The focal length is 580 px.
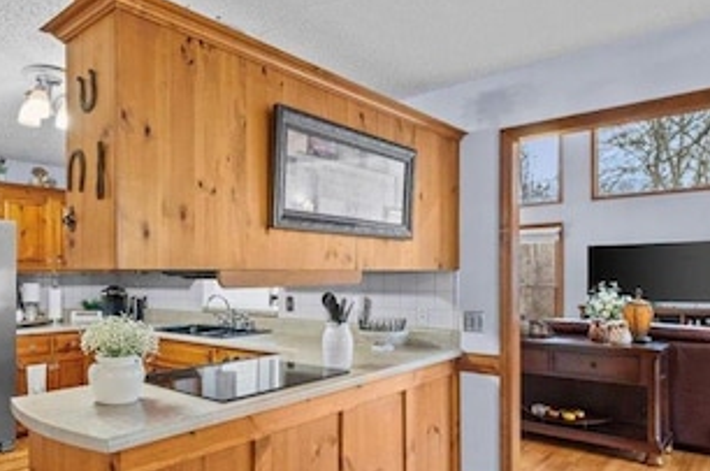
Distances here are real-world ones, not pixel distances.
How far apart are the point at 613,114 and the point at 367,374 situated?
177cm

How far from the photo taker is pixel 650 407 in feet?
14.9

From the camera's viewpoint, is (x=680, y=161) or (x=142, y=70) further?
(x=680, y=161)

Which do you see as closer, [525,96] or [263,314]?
[525,96]

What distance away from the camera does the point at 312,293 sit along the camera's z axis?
4.12 m

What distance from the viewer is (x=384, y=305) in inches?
150

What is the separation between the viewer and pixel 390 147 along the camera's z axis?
299 centimetres

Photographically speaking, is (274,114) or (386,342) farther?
(386,342)

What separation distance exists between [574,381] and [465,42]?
3177 mm

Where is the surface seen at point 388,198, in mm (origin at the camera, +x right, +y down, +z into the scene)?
(123, -170, 2992)

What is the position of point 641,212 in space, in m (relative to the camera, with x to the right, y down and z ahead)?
(3.51, -0.24, 8.78)

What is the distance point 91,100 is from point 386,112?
1633 mm

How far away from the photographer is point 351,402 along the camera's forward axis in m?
2.53

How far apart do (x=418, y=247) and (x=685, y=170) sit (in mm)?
6516

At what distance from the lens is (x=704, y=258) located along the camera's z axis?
835 cm

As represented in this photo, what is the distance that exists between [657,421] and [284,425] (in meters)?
3.35

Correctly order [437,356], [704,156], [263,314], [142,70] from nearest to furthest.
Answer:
1. [142,70]
2. [437,356]
3. [263,314]
4. [704,156]

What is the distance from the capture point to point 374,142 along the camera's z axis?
2854 mm

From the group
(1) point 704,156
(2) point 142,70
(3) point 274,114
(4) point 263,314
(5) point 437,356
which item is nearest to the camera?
(2) point 142,70

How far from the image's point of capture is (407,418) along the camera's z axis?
2.98 m

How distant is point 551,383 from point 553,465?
93cm

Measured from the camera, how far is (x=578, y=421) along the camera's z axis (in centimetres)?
481

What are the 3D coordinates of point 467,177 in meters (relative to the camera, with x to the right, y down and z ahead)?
(0.58, -0.32, 3.66)
